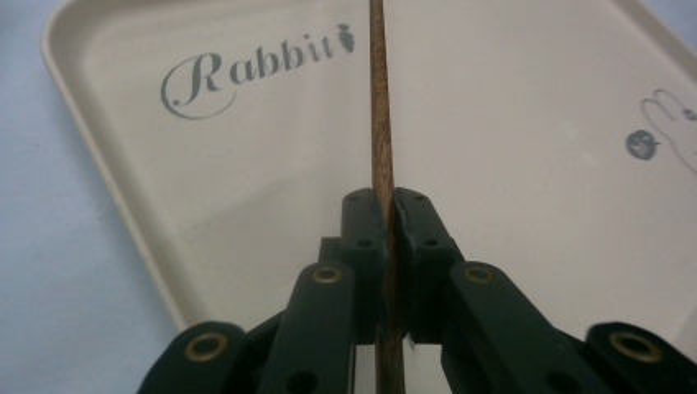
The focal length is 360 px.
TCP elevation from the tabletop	3.2cm
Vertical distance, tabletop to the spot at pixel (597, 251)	0.0cm
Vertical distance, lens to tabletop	13.0cm
